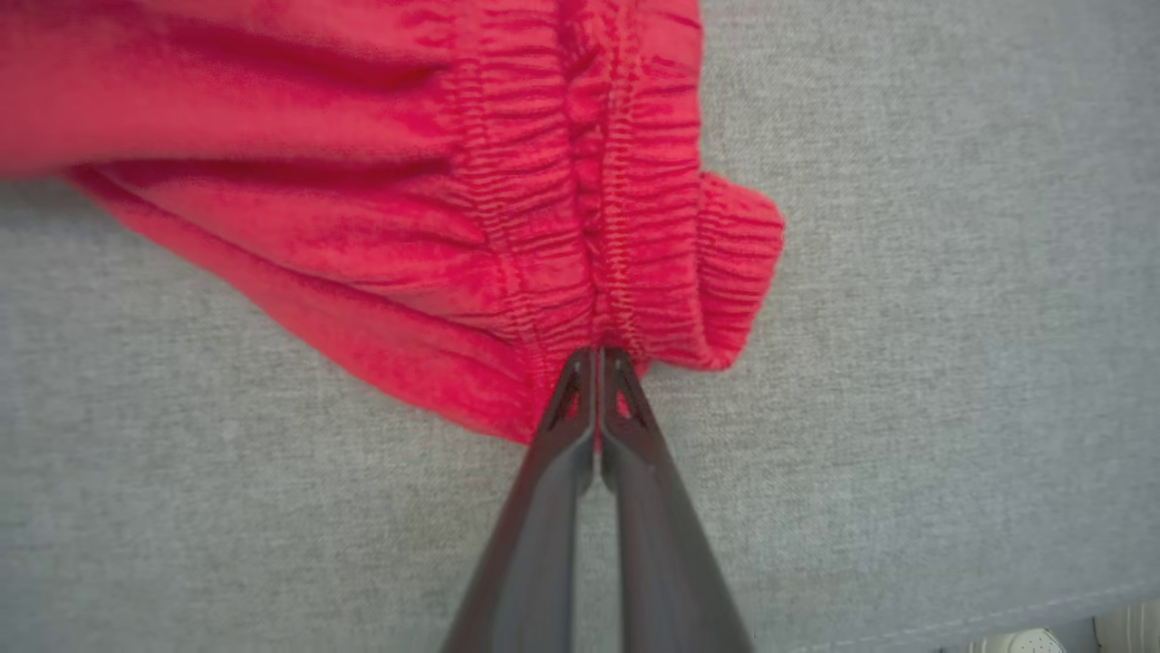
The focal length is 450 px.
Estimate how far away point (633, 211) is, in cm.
8.7
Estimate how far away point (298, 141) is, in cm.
8.5
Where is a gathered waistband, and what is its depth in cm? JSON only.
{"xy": [625, 228], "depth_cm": 8.8}
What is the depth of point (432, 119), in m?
0.084
